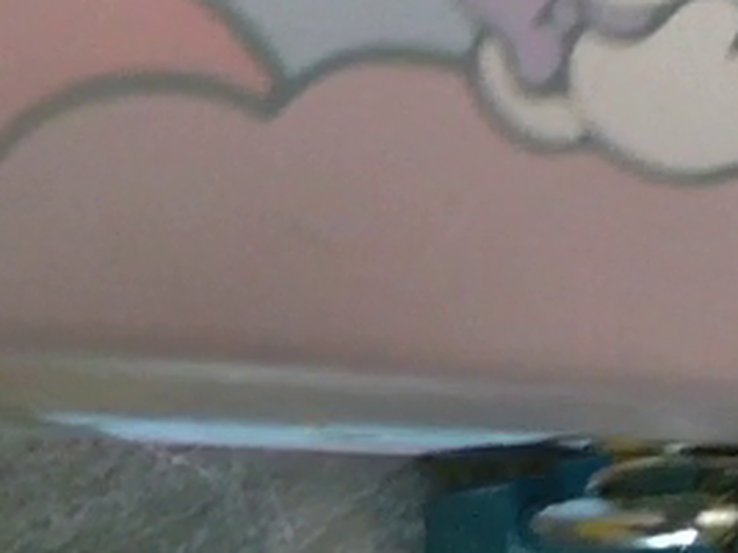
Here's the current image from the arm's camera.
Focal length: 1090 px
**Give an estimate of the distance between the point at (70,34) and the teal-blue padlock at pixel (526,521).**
Estimated: 2.6 in.

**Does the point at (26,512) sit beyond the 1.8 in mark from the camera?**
yes

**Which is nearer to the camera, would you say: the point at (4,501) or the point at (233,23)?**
Should be the point at (233,23).

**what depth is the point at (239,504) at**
It's 4.5 in away.

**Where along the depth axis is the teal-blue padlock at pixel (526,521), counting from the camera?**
3.9 in, roughly.

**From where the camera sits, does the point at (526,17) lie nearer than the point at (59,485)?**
yes

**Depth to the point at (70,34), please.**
It's roughly 1.9 in from the lens.

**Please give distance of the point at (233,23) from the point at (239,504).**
It's about 2.9 in.

